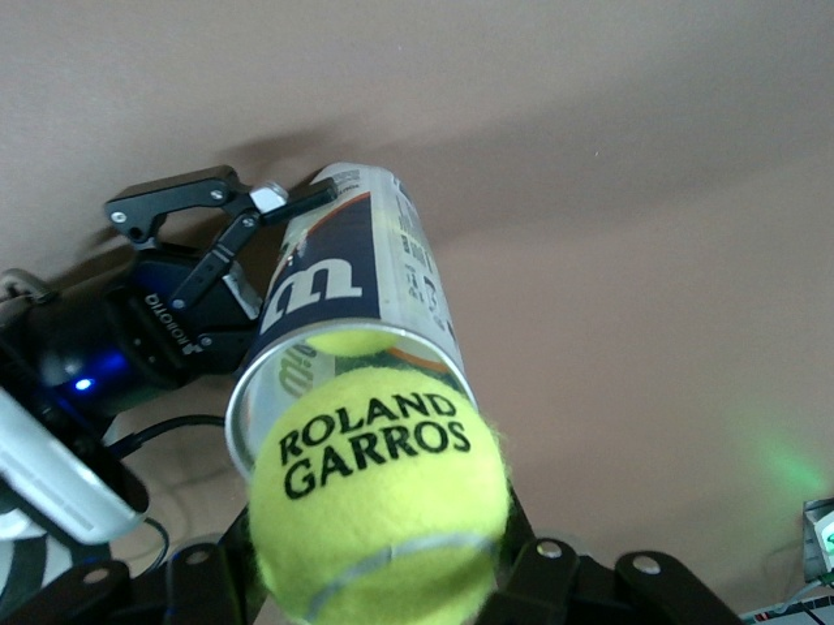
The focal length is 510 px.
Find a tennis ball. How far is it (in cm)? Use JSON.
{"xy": [381, 487], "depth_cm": 10.7}
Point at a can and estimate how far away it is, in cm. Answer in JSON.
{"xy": [357, 267], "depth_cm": 16.7}
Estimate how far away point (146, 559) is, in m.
0.459
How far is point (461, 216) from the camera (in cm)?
34.1
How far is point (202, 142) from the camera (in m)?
0.300
